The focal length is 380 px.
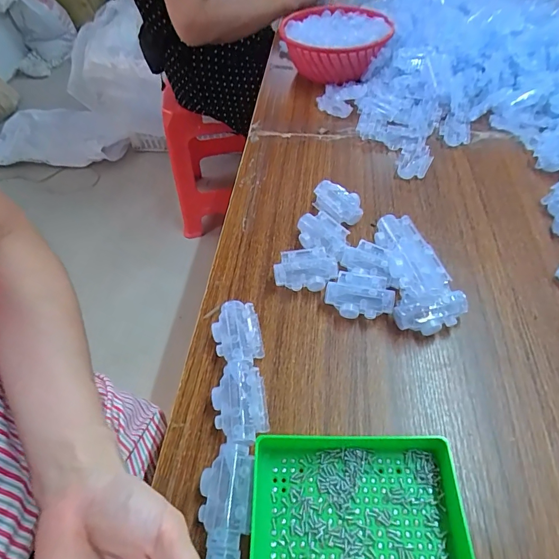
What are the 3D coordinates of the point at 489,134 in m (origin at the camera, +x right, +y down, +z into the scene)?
(0.317, -0.219, 0.571)

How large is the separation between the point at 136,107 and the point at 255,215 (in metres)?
1.11

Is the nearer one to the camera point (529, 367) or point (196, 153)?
point (529, 367)

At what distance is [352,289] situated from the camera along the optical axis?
39.8cm

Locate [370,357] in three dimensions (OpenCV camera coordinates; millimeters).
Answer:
(90, 77, 379)

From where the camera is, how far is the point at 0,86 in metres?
1.77

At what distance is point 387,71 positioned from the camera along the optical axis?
643mm

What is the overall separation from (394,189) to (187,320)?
1228 mm

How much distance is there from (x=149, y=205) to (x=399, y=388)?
151.6 cm

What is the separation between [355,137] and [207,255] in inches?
40.99

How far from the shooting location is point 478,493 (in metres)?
0.30

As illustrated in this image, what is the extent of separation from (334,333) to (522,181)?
346mm

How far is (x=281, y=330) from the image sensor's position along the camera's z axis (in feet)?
1.32

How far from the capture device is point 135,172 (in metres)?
1.66

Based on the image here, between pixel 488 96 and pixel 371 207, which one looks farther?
pixel 488 96

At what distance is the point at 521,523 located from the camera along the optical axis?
291 mm

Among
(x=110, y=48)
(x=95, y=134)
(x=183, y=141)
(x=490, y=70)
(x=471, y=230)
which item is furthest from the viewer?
(x=95, y=134)

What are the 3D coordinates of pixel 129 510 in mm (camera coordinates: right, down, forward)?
(-88, 135, 228)

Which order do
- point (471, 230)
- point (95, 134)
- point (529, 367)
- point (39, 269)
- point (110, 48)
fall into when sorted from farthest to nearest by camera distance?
point (95, 134)
point (110, 48)
point (471, 230)
point (529, 367)
point (39, 269)

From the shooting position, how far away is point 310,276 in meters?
0.42

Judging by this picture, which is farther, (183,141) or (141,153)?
(141,153)

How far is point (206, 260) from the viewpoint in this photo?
1536 millimetres

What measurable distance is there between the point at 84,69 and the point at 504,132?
1.43 m
